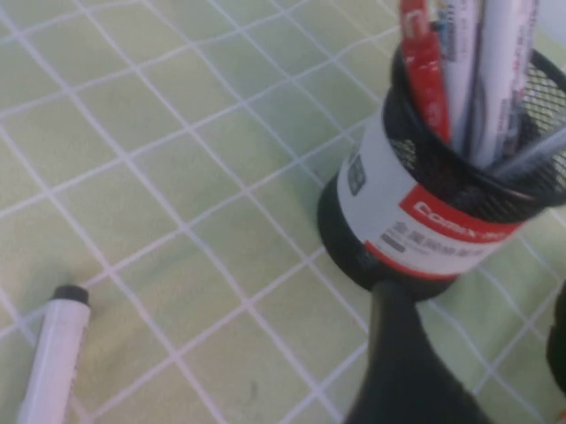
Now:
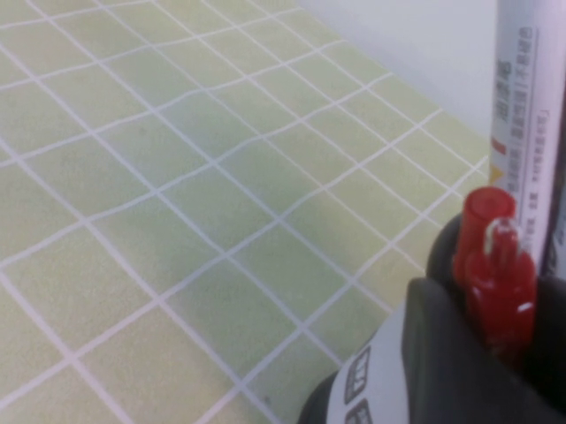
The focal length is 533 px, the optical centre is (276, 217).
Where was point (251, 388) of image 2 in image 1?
[305, 164]
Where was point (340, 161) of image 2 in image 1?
[391, 21]
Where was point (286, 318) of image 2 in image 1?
[334, 126]
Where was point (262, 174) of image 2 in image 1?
[325, 24]
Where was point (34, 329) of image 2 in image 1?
[164, 108]
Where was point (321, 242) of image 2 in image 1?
[367, 79]
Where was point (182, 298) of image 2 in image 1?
[261, 103]
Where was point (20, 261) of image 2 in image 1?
[153, 65]
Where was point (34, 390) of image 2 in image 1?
[167, 142]
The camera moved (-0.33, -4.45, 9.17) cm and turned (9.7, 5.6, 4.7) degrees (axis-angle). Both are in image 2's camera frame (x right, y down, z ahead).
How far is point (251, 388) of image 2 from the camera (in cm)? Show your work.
In image 1: (305, 164)
Lens distortion: small
Corrected for the turn = (305, 164) rotated by (-9.7, -5.6, -4.7) degrees = (252, 254)
Shift in y = 254 − 388 = -134 px
Pixels from centre = 254 − 217 = 37 px
Depth = (focal length × move down − pixels from centre × move ahead) ÷ shift = (533 × (-4.45) − 37 × 9.17) ÷ (-134) = (-2371.85 − 339.29) ÷ (-134) = -2711.14 ÷ (-134) = 20.2 cm
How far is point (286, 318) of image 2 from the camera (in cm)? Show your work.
In image 1: (334, 126)
Lens distortion: small
Corrected for the turn = (334, 126) rotated by (-9.7, -5.6, -4.7) degrees = (277, 215)
Shift in y = 215 − 318 = -103 px
Pixels from centre = 215 − 217 = -2 px
Depth = (focal length × move down − pixels from centre × move ahead) ÷ shift = (533 × (-4.45) − (-2) × 9.17) ÷ (-103) = (-2371.85 − (-18.34)) ÷ (-103) = -2353.51 ÷ (-103) = 22.8 cm
